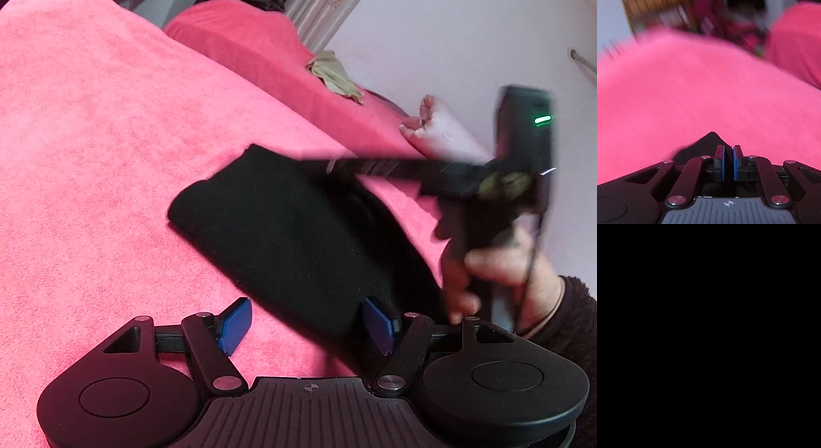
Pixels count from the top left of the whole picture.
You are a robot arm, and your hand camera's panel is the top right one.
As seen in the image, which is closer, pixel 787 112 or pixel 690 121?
pixel 787 112

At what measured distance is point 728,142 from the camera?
266mm

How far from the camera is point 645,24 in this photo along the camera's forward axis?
1.357m

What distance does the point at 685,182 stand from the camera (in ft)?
0.231

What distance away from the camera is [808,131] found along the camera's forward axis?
236 millimetres

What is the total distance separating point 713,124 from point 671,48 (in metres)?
0.282

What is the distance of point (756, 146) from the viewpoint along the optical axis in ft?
0.805

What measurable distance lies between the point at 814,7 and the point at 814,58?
313mm

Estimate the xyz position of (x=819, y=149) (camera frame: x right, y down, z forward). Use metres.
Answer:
(0.155, 0.055, 0.209)

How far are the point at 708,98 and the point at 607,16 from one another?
153.0cm

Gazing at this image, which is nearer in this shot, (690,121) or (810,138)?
(810,138)

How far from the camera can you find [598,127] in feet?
1.153

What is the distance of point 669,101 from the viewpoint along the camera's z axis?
0.382 meters

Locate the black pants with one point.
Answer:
(705,144)

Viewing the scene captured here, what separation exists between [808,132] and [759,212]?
8.98 inches

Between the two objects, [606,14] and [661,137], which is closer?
[661,137]

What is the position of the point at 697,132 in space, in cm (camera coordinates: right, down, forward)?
(-1.9, 3.4, 30.1)

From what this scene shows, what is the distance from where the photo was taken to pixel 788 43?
0.728 meters
